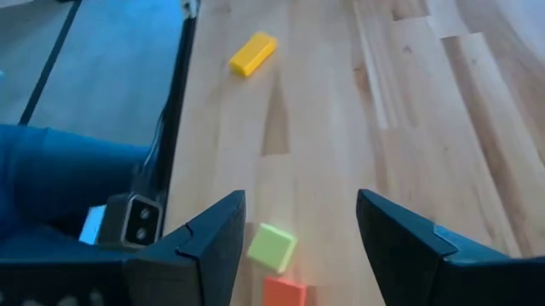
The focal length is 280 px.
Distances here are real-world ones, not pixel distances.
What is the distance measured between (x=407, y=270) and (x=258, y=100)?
28.0cm

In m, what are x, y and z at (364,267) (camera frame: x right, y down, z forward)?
(0.074, 0.096, 0.233)

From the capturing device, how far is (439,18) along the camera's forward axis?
1.104 ft

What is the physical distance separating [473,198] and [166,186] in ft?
0.980

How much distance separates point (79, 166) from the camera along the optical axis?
32.6 cm

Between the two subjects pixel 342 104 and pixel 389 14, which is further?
pixel 389 14

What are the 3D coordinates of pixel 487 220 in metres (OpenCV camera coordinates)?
(0.179, 0.057, 0.233)

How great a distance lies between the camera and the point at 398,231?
0.250ft

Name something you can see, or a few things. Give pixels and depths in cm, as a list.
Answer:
- light green block [272,245]: 22.3 cm
- red block [285,291]: 21.0 cm

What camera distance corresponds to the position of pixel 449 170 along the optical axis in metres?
0.256

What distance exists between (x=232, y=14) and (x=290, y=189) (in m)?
0.290

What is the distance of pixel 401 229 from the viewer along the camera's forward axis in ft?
0.245

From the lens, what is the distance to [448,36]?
323mm

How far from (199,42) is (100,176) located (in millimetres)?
223

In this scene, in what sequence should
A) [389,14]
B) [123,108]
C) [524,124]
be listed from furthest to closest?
[123,108] > [389,14] > [524,124]

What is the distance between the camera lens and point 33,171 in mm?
325

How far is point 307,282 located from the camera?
236 millimetres

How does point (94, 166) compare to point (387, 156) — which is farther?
point (94, 166)
